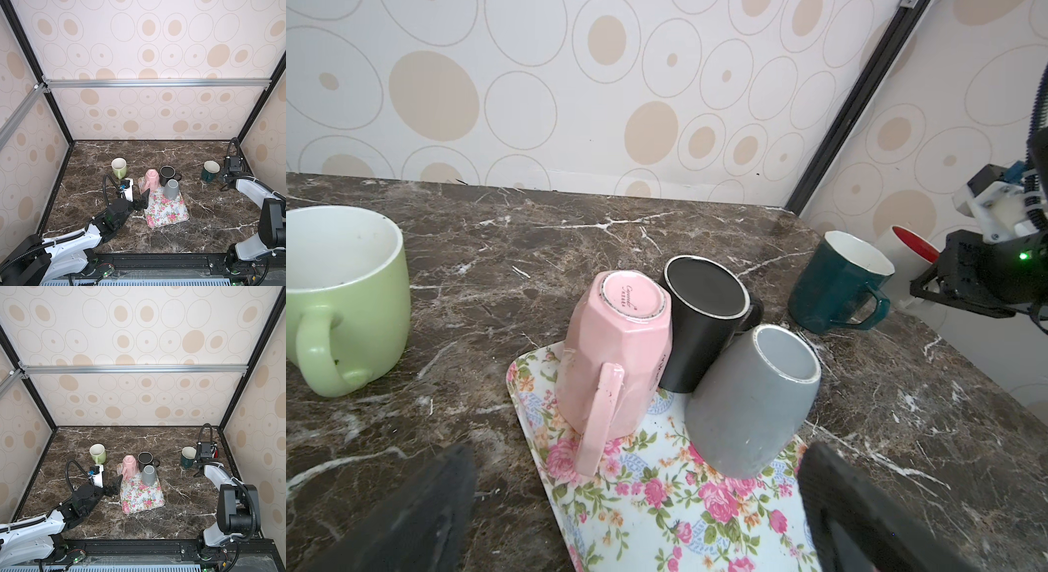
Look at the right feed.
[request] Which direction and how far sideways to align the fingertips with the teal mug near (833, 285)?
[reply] 0.243 metres to the right
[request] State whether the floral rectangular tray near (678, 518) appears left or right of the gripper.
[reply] Right
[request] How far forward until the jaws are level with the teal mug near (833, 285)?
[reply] ~0.289 metres
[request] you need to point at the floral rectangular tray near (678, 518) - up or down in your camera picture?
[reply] Down
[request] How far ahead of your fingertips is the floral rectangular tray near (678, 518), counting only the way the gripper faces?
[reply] ~0.079 metres
